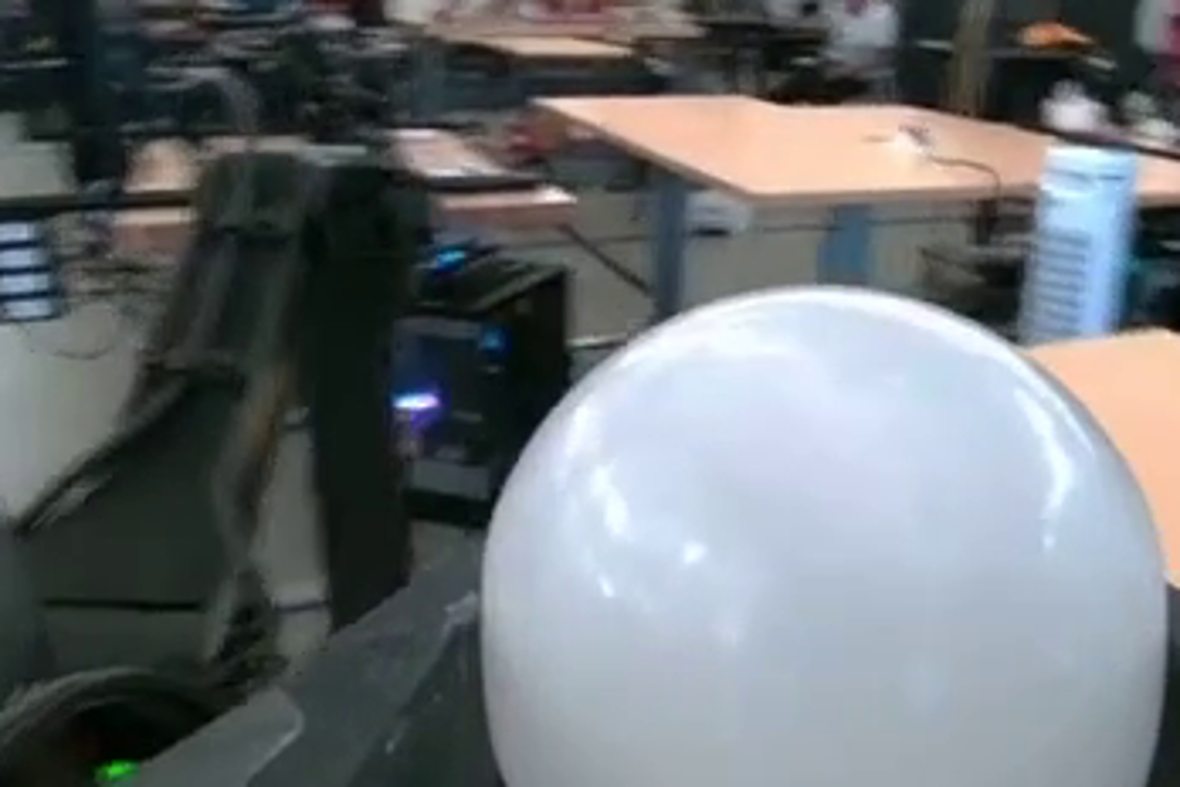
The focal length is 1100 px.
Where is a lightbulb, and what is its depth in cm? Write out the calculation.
Location: (829, 561)
Endpoints: (488, 611), (1162, 679)
Span in the image = √((1162 - 488)² + (679 - 611)²) = 677 px
Real span ≈ 5.0 cm
Distance = focal length · real span / span in the image = 1100 · 5.0 / 677 = 8.1 cm
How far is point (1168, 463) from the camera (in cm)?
84.3
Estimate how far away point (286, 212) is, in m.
0.32
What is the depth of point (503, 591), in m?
0.08
